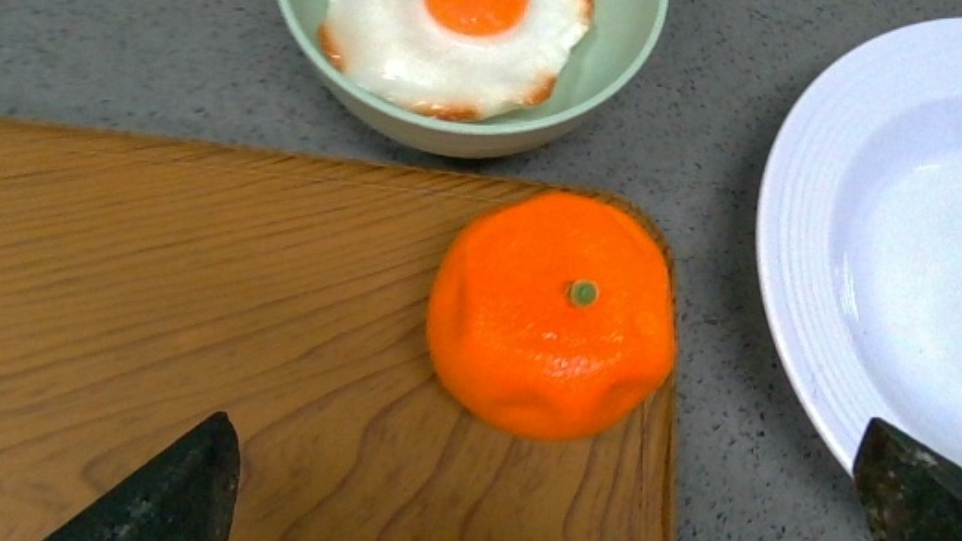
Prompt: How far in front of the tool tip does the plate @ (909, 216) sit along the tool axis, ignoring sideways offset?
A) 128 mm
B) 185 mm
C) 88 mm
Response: B)

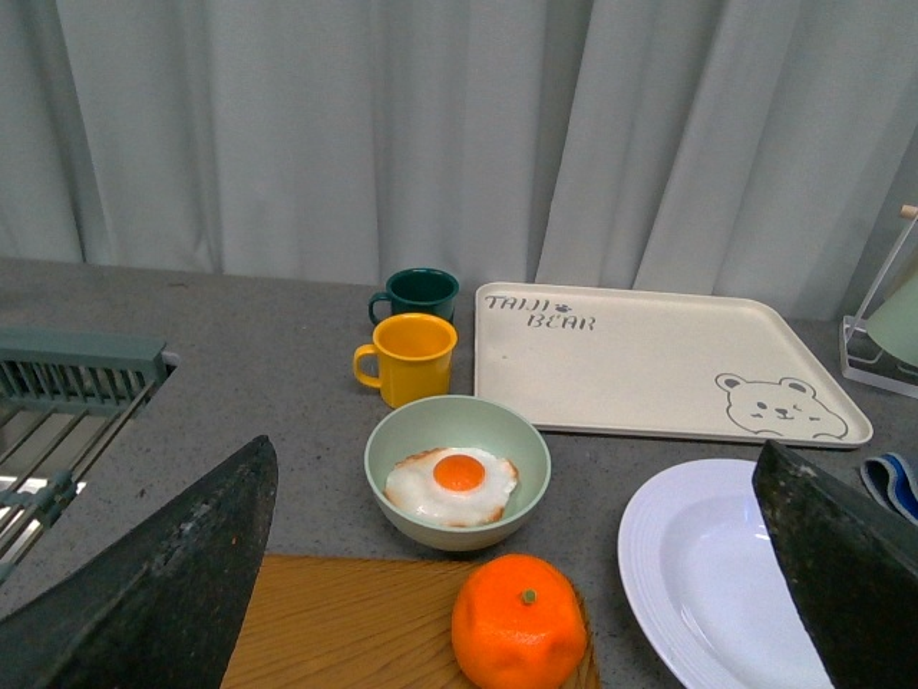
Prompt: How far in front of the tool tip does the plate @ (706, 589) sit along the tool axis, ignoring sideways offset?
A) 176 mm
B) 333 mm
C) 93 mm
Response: A)

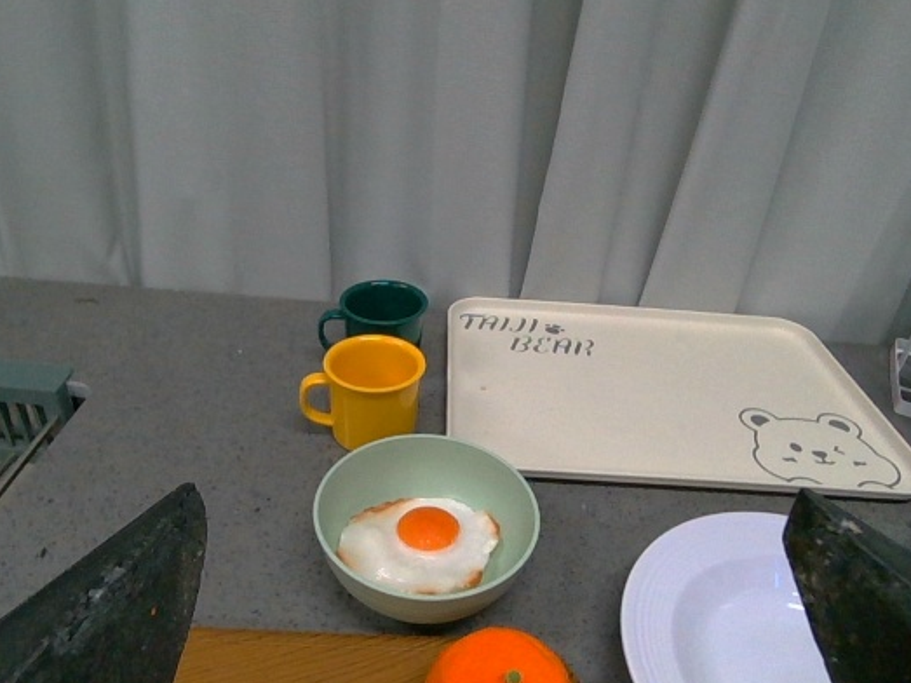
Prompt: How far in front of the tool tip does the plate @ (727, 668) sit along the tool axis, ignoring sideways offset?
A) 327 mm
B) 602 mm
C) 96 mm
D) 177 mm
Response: D)

